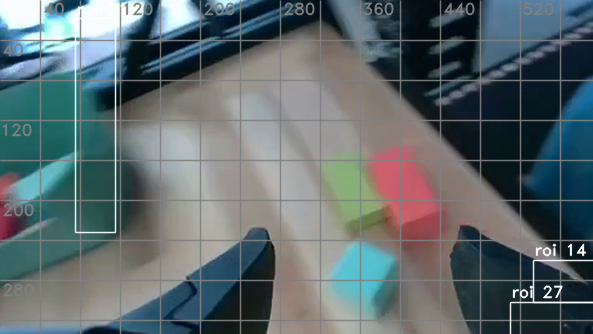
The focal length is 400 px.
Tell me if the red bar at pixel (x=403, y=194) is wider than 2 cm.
Yes

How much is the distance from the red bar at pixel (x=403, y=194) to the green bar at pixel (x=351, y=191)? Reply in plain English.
The vector from the red bar at pixel (x=403, y=194) to the green bar at pixel (x=351, y=191) has a length of 4.3 cm.

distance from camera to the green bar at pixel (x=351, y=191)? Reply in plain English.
The estimated depth of the green bar at pixel (x=351, y=191) from the camera is 29.0 cm.

